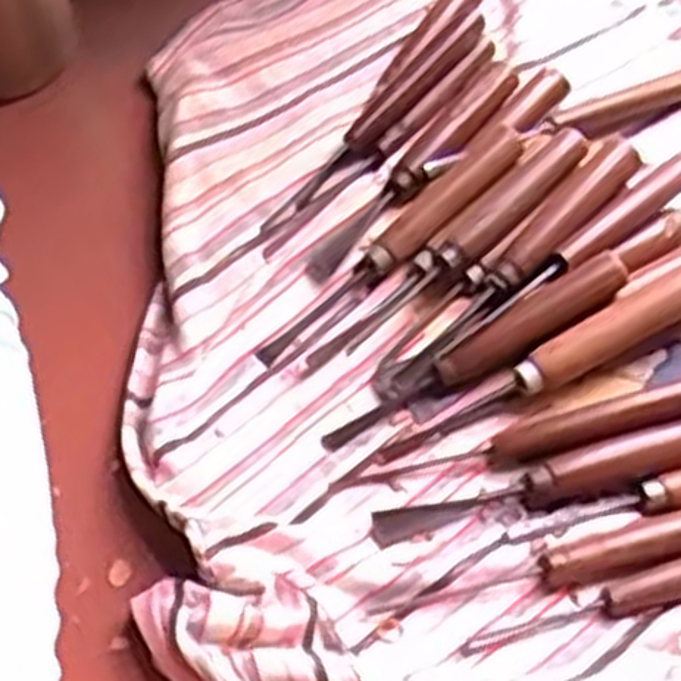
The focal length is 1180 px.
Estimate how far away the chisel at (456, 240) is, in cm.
60.3
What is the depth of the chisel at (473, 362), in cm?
57.1
